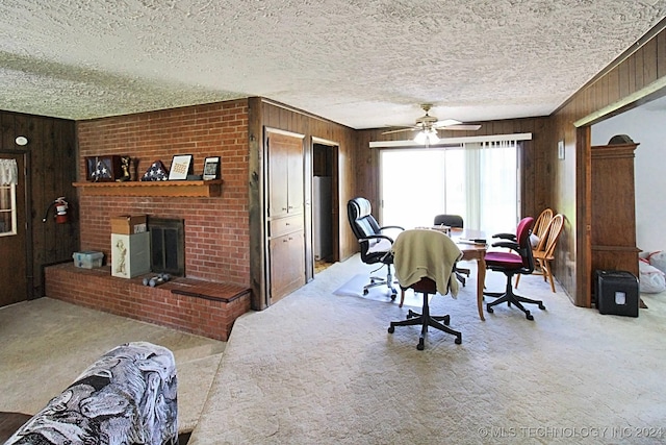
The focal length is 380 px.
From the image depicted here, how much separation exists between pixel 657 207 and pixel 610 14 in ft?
15.1

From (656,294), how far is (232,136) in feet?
17.2

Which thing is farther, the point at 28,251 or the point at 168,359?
the point at 28,251

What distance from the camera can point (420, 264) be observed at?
3092mm

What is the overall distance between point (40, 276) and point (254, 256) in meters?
3.17

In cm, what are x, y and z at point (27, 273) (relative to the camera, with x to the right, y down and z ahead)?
(-393, 66, 486)

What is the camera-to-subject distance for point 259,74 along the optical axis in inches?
123

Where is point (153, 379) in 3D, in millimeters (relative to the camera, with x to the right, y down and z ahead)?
(-691, 605, 1452)

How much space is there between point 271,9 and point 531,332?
3.25 meters

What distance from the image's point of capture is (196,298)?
3.80 metres

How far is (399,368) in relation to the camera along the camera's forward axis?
2766 mm

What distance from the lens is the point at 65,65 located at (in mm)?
2854

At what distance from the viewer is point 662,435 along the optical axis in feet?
6.57

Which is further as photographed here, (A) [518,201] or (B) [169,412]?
(A) [518,201]

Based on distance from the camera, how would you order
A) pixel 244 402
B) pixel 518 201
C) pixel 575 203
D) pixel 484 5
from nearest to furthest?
pixel 484 5, pixel 244 402, pixel 575 203, pixel 518 201

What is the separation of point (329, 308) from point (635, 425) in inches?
103

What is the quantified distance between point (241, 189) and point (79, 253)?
2.63 metres

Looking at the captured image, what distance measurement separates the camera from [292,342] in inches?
128

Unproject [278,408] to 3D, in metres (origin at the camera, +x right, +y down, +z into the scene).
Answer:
(-0.34, 1.15, 2.34)

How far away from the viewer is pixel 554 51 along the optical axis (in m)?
2.69

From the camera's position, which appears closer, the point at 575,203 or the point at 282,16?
the point at 282,16

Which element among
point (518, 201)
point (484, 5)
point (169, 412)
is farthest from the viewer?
point (518, 201)

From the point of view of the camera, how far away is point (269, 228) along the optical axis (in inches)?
163
